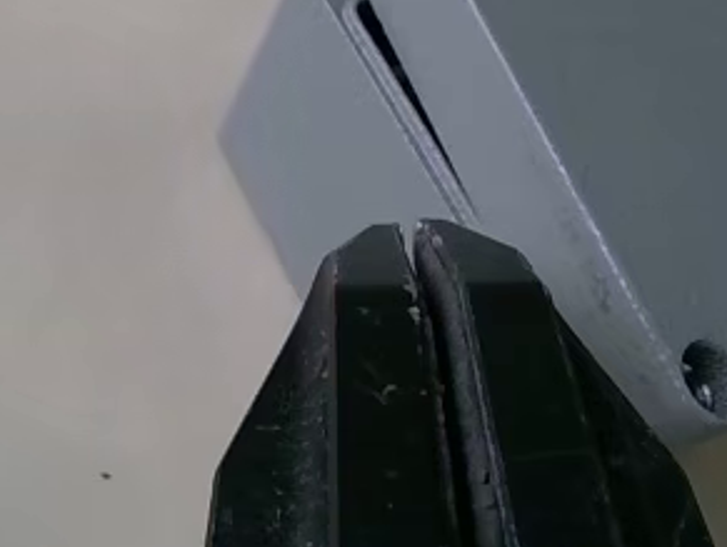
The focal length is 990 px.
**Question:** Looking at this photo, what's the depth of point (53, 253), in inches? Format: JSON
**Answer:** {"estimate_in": 5.3}

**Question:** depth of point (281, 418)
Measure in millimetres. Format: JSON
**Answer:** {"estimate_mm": 70}

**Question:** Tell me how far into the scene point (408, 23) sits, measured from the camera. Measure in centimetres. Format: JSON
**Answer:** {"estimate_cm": 11.0}

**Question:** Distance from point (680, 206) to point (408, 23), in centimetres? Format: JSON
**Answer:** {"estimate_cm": 3.5}

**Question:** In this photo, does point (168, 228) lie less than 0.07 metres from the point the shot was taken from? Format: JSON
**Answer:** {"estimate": false}

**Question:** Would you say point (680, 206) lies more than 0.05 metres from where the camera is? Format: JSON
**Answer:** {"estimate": true}

